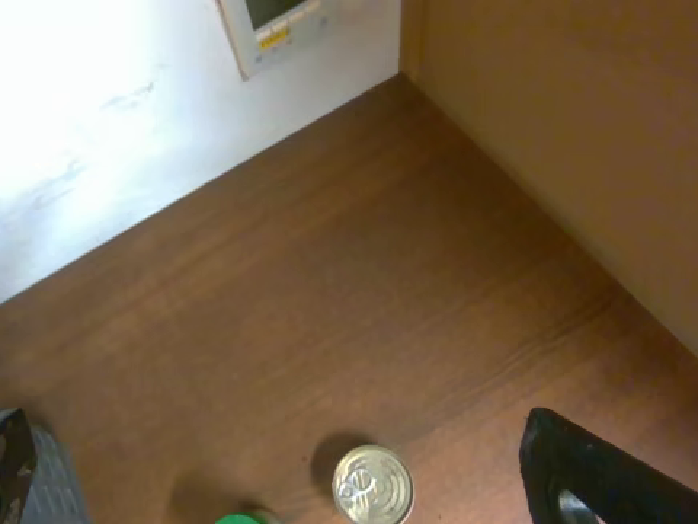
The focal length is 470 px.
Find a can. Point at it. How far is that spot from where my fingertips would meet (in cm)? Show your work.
Where the fingertips would meet: at (279, 434), depth ≈ 9.5 cm
Can: at (374, 485), depth ≈ 44.2 cm
Ahead = object depth - fingertip depth = 44.2 - 9.5 = 34.7 cm
Right of the fingertips ≈ 8.8 cm
Down from the fingertips ≈ 17.6 cm
Distance = √(ahead² + right² + down²) = √(34.7² + 8.8² + 17.6²) = 39.9 cm
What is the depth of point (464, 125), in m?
0.622
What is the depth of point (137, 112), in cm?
51.9
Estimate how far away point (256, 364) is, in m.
0.543
